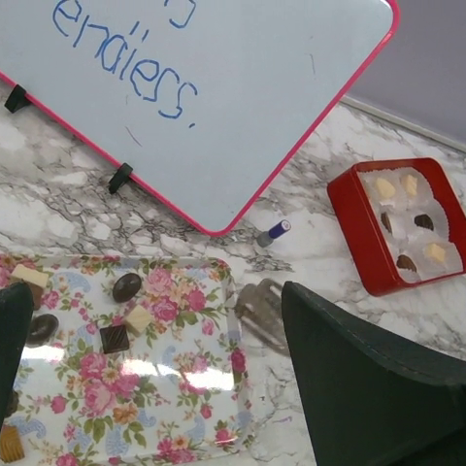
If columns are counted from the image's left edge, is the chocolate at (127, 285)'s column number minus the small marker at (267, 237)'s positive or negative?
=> negative
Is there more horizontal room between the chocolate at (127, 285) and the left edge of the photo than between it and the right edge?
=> no
